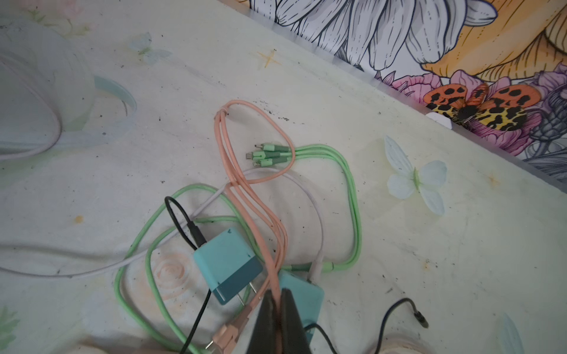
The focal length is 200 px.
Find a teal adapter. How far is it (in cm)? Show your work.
Location: (229, 264)
Endpoints: (210, 240), (243, 287)
Span in pixels = √((243 − 210)² + (287 − 240)²) = 57 px
Real span ≈ 4.4 cm
Depth = focal length × real span / span in pixels = 200 × 4.4 / 57 = 15.4 cm
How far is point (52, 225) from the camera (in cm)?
16.4
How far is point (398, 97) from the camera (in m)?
0.33
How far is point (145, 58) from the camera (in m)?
0.23
